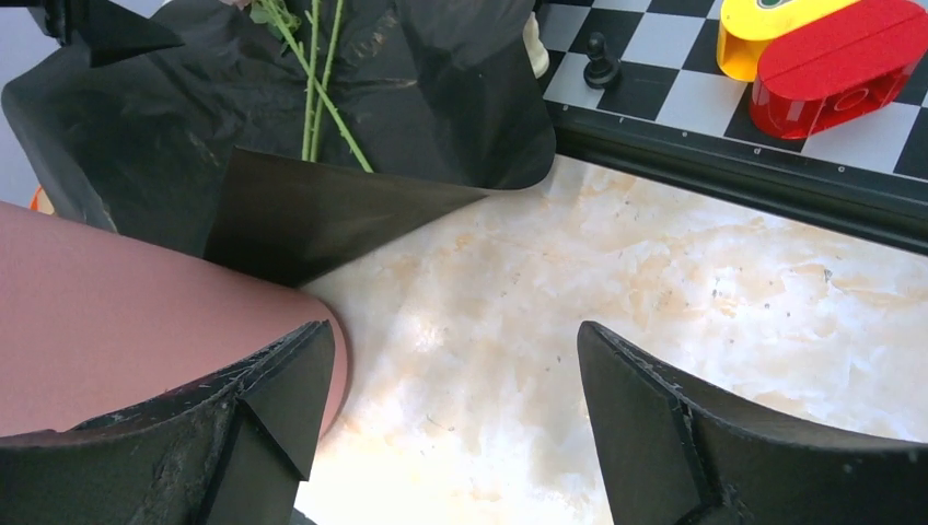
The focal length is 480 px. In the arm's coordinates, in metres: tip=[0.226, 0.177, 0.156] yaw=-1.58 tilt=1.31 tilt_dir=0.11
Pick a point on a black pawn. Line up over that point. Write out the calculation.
Black pawn: at (601, 71)
Spot straight below the gripper: (556, 395)
Gap right in the picture ~ 0.052 m
Gap up in the picture ~ 0.171 m
Picture right, in the arm's axes = (cos(yaw), sin(yaw)) = (cos(-1.58), sin(-1.58)) = (-0.009, -1.000)
Picture up, in the arm's axes = (-sin(yaw), cos(yaw)) = (1.000, -0.009)
Move = gap right * picture right + gap up * picture up = 0.052 * (-0.009, -1.000) + 0.171 * (1.000, -0.009) = (0.171, -0.054) m
Target = tip + move = (0.226, 0.177) + (0.171, -0.054) = (0.397, 0.123) m
Distance to move = sqrt(0.171**2 + (-0.054)**2) = 0.179 m
Lined up before moving (within 0.02 m)? 0.179 >= 0.02, so no
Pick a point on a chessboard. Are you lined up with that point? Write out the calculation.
Chessboard: at (665, 128)
Spot straight below the gripper: (556, 395)
Gap right in the picture ~ 0.081 m
Gap up in the picture ~ 0.132 m
Picture right, in the arm's axes = (cos(yaw), sin(yaw)) = (cos(-1.58), sin(-1.58)) = (-0.009, -1.000)
Picture up, in the arm's axes = (-sin(yaw), cos(yaw)) = (1.000, -0.009)
Move = gap right * picture right + gap up * picture up = 0.081 * (-0.009, -1.000) + 0.132 * (1.000, -0.009) = (0.131, -0.082) m
Target = tip + move = (0.226, 0.177) + (0.131, -0.082) = (0.357, 0.095) m
Distance to move = sqrt(0.131**2 + (-0.082)**2) = 0.155 m
Lined up (within 0.02 m)? 0.155 >= 0.02, so no
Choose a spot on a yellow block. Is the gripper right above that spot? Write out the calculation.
Yellow block: at (749, 37)
Spot straight below the gripper: (556, 395)
Gap right in the picture ~ 0.121 m
Gap up in the picture ~ 0.147 m
Picture right, in the arm's axes = (cos(yaw), sin(yaw)) = (cos(-1.58), sin(-1.58)) = (-0.009, -1.000)
Picture up, in the arm's axes = (-sin(yaw), cos(yaw)) = (1.000, -0.009)
Move = gap right * picture right + gap up * picture up = 0.121 * (-0.009, -1.000) + 0.147 * (1.000, -0.009) = (0.146, -0.122) m
Target = tip + move = (0.226, 0.177) + (0.146, -0.122) = (0.372, 0.055) m
Distance to move = sqrt(0.146**2 + (-0.122)**2) = 0.190 m
Lined up (within 0.02 m)? 0.190 >= 0.02, so no
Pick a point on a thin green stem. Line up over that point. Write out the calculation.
Thin green stem: at (317, 125)
Spot straight below the gripper: (556, 395)
Gap right in the picture ~ -0.188 m
Gap up in the picture ~ 0.237 m
Picture right, in the arm's axes = (cos(yaw), sin(yaw)) = (cos(-1.58), sin(-1.58)) = (-0.009, -1.000)
Picture up, in the arm's axes = (-sin(yaw), cos(yaw)) = (1.000, -0.009)
Move = gap right * picture right + gap up * picture up = -0.188 * (-0.009, -1.000) + 0.237 * (1.000, -0.009) = (0.239, 0.186) m
Target = tip + move = (0.226, 0.177) + (0.239, 0.186) = (0.465, 0.363) m
Distance to move = sqrt(0.239**2 + 0.186**2) = 0.303 m
Lined up before moving (within 0.02 m)? 0.303 >= 0.02, so no
